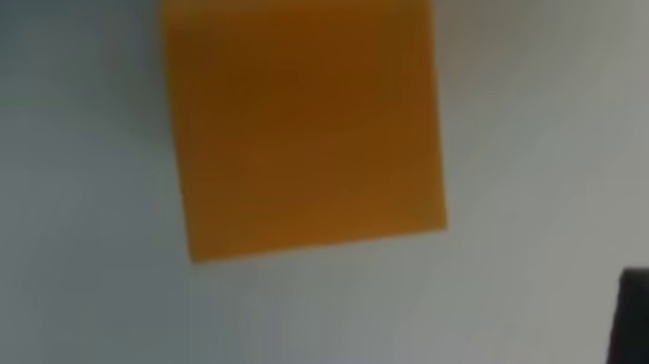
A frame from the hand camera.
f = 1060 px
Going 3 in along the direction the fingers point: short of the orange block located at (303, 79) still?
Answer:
no
